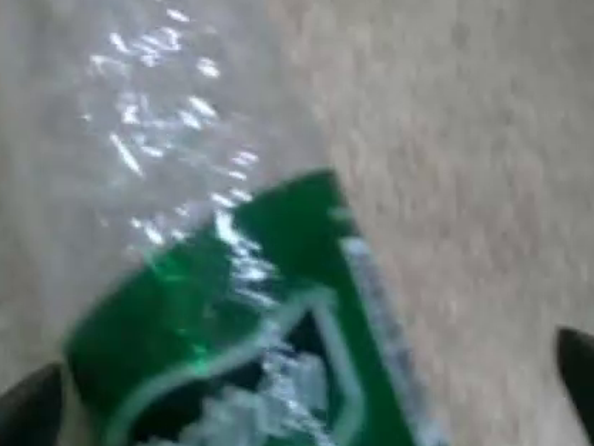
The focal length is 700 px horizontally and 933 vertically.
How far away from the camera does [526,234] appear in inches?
9.07

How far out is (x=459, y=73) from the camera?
230 millimetres

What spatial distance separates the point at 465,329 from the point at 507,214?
38 mm

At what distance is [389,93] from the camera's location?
0.696ft

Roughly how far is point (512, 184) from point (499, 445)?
65 millimetres

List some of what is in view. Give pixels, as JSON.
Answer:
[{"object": "clear bottle", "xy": [231, 364]}]

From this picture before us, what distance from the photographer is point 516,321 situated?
0.219 metres

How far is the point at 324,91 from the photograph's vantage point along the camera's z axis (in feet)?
0.651

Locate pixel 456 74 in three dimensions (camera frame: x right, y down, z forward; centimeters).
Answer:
(5.0, -3.5, 22.9)

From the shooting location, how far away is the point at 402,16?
222 mm

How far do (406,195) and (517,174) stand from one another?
0.049 metres

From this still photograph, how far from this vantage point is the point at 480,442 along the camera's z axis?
200 mm

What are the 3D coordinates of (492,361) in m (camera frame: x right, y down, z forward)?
(0.058, 0.031, 0.209)

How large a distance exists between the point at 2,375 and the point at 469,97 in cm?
15.7

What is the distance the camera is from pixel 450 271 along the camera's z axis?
8.23 inches
